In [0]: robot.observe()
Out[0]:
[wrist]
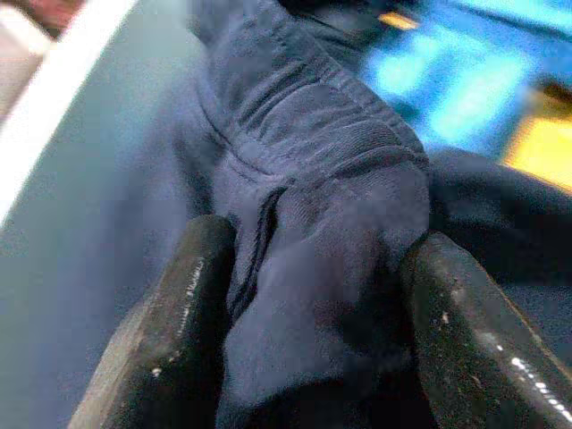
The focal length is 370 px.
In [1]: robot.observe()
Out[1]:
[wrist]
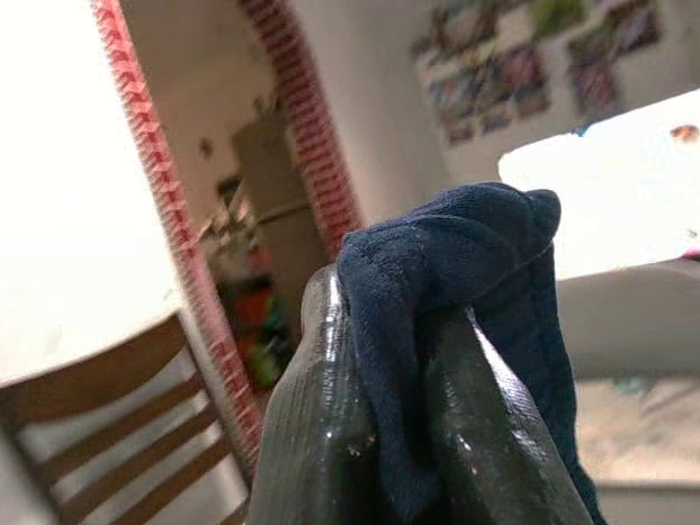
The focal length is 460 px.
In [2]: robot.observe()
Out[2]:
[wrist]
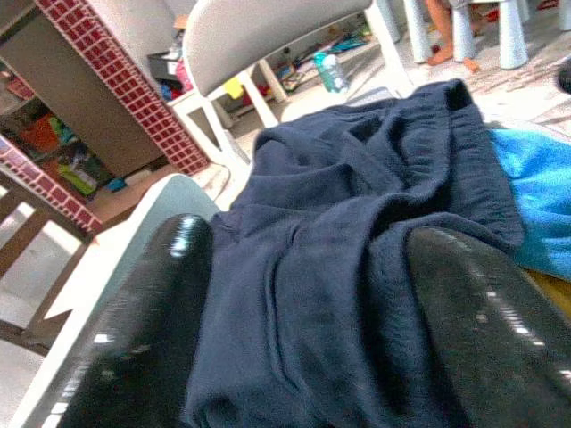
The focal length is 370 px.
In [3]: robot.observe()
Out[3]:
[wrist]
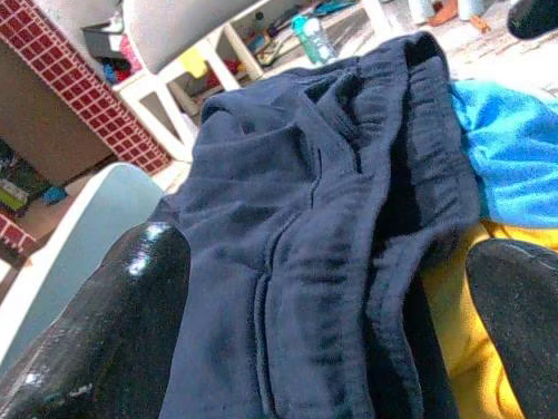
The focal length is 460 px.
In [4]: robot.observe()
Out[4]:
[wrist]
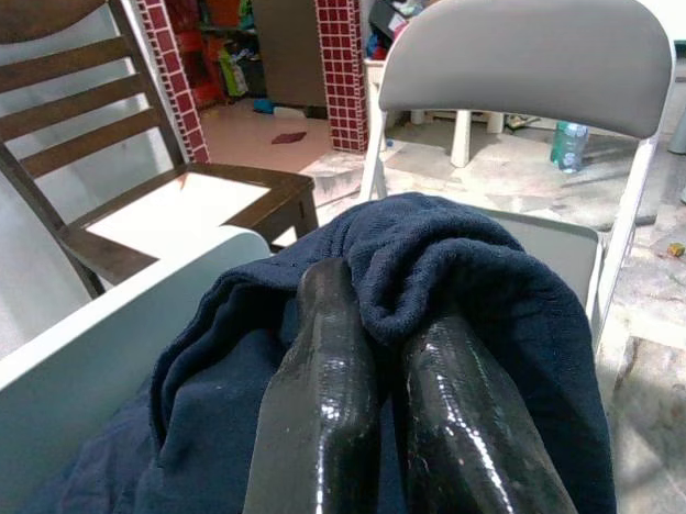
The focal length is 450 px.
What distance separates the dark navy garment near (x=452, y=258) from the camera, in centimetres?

about 7.5 cm

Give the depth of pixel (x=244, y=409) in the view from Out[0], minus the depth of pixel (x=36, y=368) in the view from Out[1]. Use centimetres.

-78.9 cm

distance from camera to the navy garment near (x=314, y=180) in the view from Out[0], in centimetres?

about 8.8 cm

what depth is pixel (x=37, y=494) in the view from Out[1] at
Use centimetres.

about 77.2 cm

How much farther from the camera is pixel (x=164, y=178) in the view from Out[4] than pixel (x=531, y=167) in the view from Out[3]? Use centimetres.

86.9 cm

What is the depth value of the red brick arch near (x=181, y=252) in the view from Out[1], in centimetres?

about 112.1 cm

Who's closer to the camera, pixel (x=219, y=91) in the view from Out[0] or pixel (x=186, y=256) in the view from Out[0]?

pixel (x=186, y=256) in the view from Out[0]

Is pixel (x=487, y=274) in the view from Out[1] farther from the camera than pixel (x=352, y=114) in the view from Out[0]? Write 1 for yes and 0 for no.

0

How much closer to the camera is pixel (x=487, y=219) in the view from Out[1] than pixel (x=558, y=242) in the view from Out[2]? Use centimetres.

7.3 cm

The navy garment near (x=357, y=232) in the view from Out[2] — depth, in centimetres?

about 13.6 cm

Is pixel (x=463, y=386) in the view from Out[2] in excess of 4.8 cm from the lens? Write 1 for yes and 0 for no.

1

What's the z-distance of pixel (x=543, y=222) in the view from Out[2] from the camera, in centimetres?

about 16.1 cm

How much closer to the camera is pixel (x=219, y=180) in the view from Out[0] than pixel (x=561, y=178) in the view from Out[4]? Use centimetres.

158.8 cm

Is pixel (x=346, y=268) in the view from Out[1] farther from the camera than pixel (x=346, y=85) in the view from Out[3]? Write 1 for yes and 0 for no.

0

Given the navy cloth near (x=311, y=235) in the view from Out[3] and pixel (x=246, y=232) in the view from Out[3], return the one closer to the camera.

the navy cloth near (x=311, y=235) in the view from Out[3]

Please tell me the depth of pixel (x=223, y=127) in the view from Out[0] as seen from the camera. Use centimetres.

about 12.2 cm

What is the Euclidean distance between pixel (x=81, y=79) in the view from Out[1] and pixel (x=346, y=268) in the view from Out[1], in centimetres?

about 120.2 cm

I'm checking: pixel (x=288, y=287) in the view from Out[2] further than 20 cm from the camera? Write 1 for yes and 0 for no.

0

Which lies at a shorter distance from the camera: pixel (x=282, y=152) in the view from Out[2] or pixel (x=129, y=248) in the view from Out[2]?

pixel (x=282, y=152) in the view from Out[2]

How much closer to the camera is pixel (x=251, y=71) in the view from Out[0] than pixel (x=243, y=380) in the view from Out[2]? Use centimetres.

3.2 cm

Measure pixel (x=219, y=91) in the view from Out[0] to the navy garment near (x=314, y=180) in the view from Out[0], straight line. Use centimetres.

about 5.7 cm

